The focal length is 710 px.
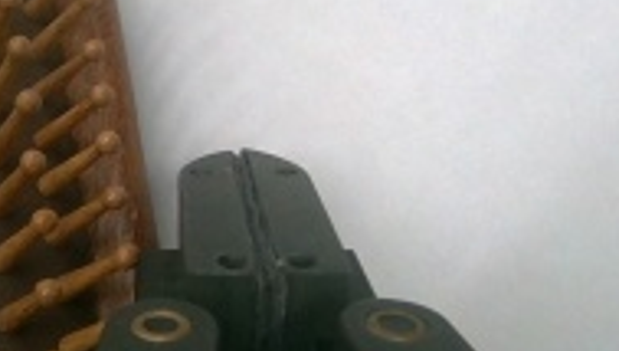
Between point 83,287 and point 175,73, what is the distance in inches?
1.98

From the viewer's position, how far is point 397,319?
2.90 inches

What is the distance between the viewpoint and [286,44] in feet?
0.413

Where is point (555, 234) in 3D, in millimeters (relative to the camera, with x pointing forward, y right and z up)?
(117, 36, -9)

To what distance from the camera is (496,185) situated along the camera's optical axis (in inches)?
4.70

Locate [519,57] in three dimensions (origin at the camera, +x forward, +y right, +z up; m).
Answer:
(0.127, 0.034, 0.020)

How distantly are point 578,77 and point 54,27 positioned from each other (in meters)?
0.085

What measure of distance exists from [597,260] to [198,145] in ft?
0.207

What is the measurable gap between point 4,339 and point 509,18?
97mm

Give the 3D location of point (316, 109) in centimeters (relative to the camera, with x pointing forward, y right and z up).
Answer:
(12.2, 0.0, 1.1)

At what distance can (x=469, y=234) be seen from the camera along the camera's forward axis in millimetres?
116

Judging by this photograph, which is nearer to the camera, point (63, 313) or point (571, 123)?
point (63, 313)

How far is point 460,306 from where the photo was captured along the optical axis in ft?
0.369

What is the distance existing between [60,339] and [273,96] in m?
0.057

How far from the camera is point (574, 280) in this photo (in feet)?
0.377

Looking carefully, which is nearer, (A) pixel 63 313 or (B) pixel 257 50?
(A) pixel 63 313

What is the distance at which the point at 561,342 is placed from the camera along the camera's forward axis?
11.2cm

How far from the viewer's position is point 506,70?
4.97 inches

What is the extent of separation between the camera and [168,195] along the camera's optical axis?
0.111 metres

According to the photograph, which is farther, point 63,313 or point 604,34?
point 604,34
